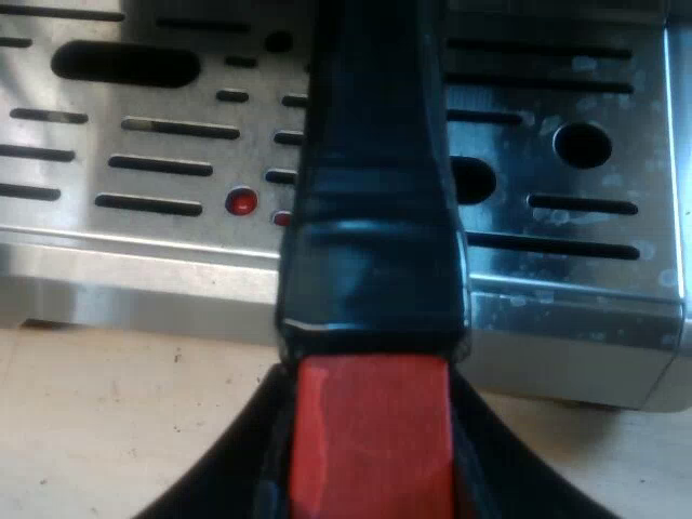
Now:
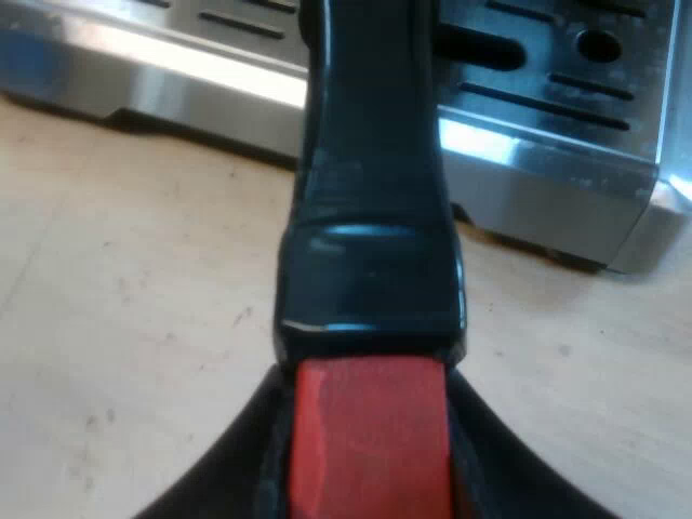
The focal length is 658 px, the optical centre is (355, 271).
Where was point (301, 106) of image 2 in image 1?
[235, 295]
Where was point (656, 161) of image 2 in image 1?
[680, 295]
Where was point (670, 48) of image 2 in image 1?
[669, 129]
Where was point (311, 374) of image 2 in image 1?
moved
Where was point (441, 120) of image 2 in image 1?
hidden
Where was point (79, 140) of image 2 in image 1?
out of view
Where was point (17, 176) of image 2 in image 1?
out of view
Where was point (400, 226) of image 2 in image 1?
moved
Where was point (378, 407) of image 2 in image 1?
moved
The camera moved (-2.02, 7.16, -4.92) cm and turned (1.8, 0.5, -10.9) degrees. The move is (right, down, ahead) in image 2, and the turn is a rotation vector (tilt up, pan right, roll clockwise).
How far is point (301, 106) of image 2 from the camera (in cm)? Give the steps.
Match in image 1: (235, 295)
Lens distortion: small
With the camera's turn undone = (235, 295) rotated by (-1.8, -0.5, 10.9) degrees = (225, 292)
Parallax in y = 292 - 106 = 186 px
Pixels from centre = 292 - 271 = 21 px
Depth = (focal length × move down - pixels from centre × move ahead) / parallax = (658 × 7.16 - 21 × (-4.92)) / 186 = (4711.28 - (-103.32)) / 186 = 4814.6 / 186 = 25.9 cm
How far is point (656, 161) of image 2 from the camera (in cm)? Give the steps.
Match in image 1: (680, 295)
Lens distortion: small
With the camera's turn undone = (680, 295) rotated by (-1.8, -0.5, 10.9) degrees = (662, 376)
Parallax in y = 376 - 161 = 215 px
Pixels from centre = 376 - 271 = 105 px
Depth = (focal length × move down - pixels from centre × move ahead) / parallax = (658 × 7.16 - 105 × (-4.92)) / 215 = (4711.28 - (-516.6)) / 215 = 5227.88 / 215 = 24.3 cm
